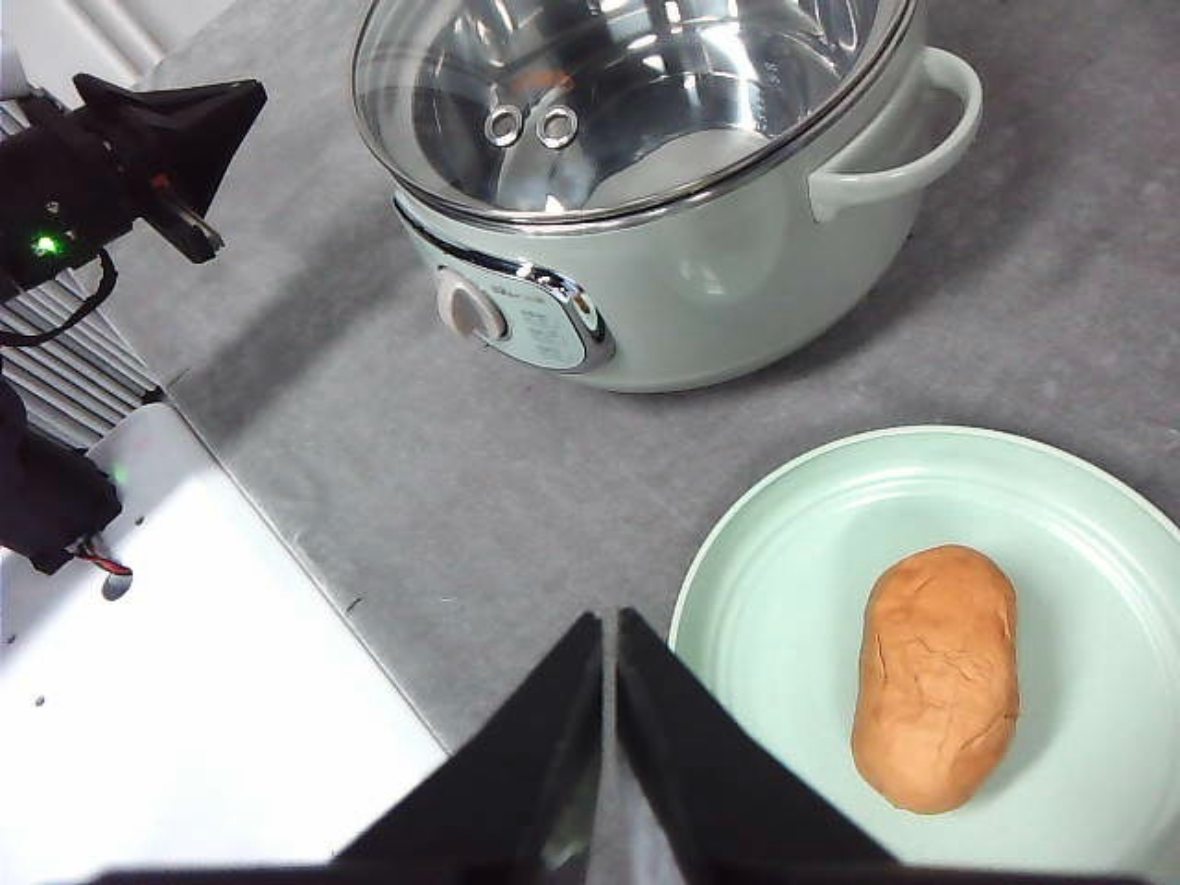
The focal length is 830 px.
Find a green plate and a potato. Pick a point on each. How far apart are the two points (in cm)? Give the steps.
Green plate: pixel (1083, 791), depth: about 29.0 cm
Potato: pixel (941, 696), depth: about 27.2 cm
Difference across the image: about 6.8 cm
Depth difference = 29.0 - 27.2 = 1.8 cm
Straight-line distance = sqrt(difference across the image^2 + depth difference^2) = sqrt(6.8^2 + 1.8^2) = 7.0 cm
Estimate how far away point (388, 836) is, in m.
0.07
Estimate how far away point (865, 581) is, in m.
0.34
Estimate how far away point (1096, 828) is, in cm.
28.3
